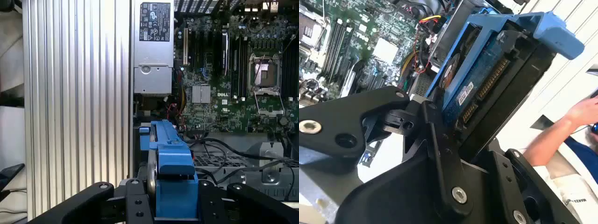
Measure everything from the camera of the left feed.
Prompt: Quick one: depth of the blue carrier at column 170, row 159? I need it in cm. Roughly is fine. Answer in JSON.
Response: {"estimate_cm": 11}

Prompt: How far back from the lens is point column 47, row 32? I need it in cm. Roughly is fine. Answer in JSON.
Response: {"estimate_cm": 47}

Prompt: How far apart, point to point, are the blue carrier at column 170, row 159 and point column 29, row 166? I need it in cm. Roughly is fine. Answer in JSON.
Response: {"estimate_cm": 50}

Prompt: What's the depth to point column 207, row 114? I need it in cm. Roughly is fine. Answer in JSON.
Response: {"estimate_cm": 45}

